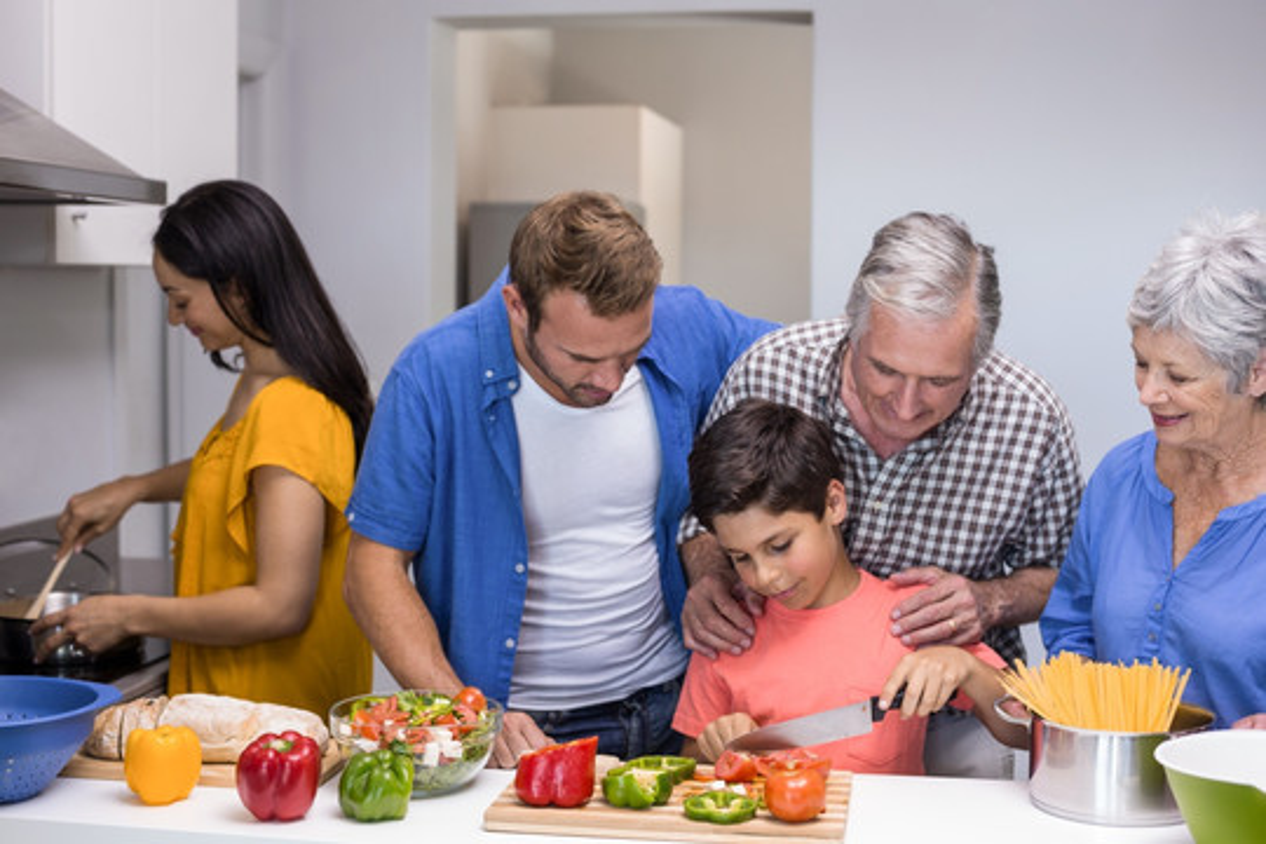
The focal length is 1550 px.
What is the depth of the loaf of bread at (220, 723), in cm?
185.3
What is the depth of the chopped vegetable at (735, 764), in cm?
172.9
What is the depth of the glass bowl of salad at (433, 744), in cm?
173.5
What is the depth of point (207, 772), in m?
1.817
